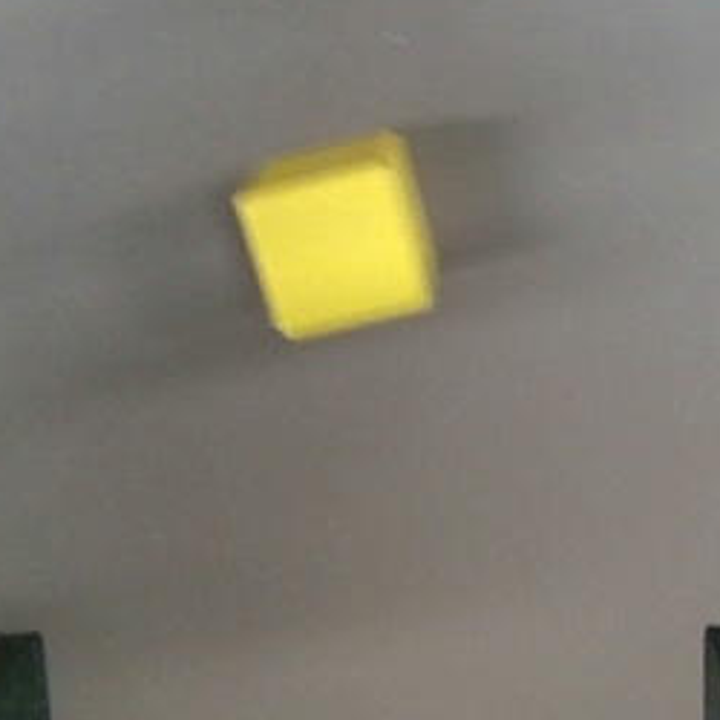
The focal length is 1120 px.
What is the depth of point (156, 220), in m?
0.401
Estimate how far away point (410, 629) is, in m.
0.455
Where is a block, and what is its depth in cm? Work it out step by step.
Pixel: (332, 217)
Edges: (251, 259), (424, 216)
Size in the image = √((424 - 251)² + (259 - 216)²) = 178 px
Physical size ≈ 5.8 cm
Depth = focal length × physical size / size in the image = 1120 × 5.8 / 178 = 36.5 cm
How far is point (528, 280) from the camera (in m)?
0.405
